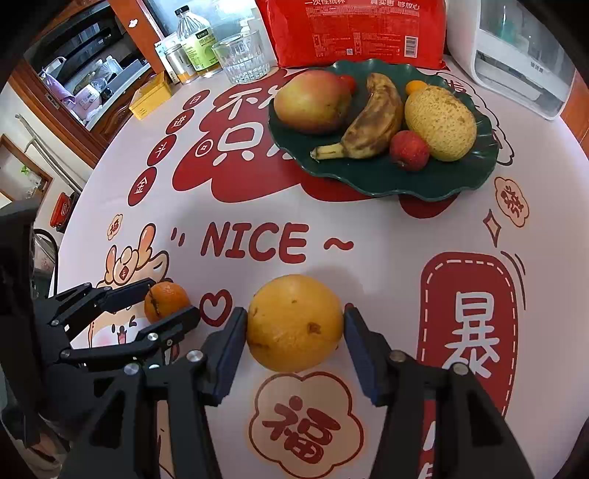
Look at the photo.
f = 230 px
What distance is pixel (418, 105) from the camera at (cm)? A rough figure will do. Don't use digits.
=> thirteen centimetres
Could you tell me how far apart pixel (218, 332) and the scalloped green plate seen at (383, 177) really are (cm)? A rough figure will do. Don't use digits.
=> fifteen centimetres
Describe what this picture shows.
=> Black robotic grippers reach over a table with a pink and red patterned cover, one holding a round yellow fruit-like object and another a small orange one, with a plate of assorted fruit, a red package, a glass and bottles toward the back.
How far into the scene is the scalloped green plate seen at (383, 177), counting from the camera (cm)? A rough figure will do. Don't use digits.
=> fifteen centimetres
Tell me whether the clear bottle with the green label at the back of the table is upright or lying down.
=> The bottle is standing upright.
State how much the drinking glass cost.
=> I can't tell the glass's price from the photo.
